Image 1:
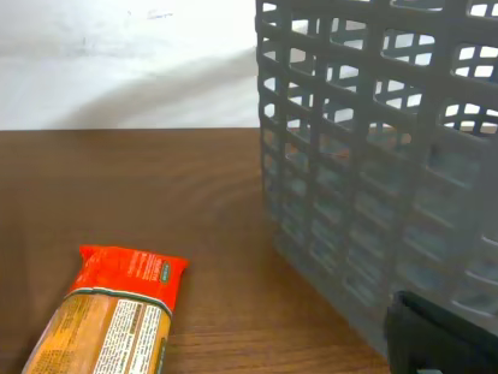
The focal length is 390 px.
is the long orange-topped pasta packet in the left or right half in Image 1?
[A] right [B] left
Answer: [B]
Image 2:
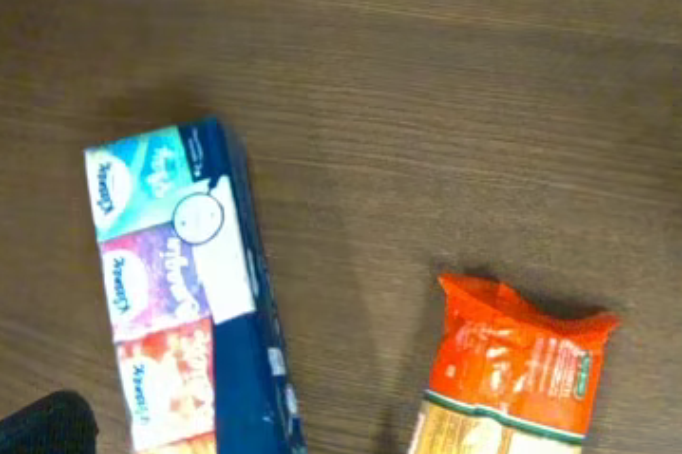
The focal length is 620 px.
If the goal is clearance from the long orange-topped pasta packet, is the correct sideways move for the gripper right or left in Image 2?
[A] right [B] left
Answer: [B]
